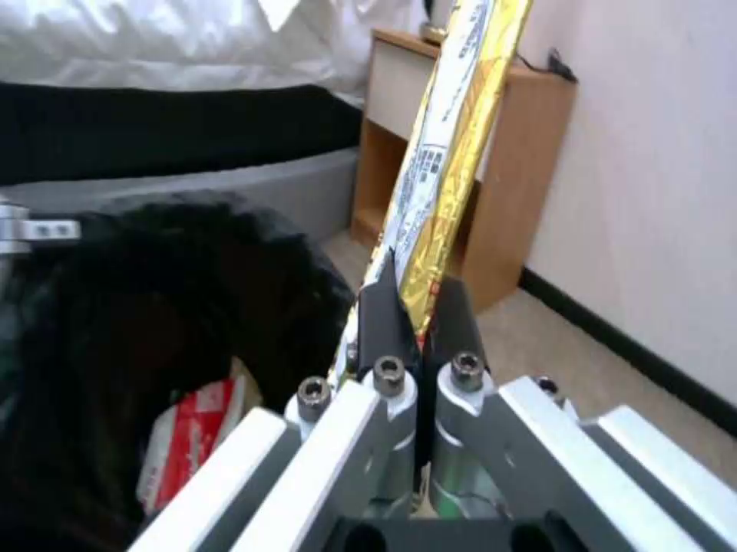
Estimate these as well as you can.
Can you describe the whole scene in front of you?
My gripper is holding up a gold and white wrapper in what looks like a bedroom. To the left is a black bag with a red and white item inside, and behind it is what looks like a bed with white bedding. A small wooden cabinet stands against a pale wall on the right.
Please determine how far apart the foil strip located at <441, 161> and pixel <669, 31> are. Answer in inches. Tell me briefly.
Estimated: 38.8 in.
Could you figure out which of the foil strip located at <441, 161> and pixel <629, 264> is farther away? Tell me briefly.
Pixel <629, 264> lies farther out.
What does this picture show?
A robot gripper is holding a shiny gold and white wrapper beside a bin lined with a black bag.
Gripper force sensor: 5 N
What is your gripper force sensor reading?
It reads 5 N.
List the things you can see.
I can see a gripper, a gold and white wrapper, a black bag, a red and white item, a wooden cabinet, white fabric, a wall and the floor.
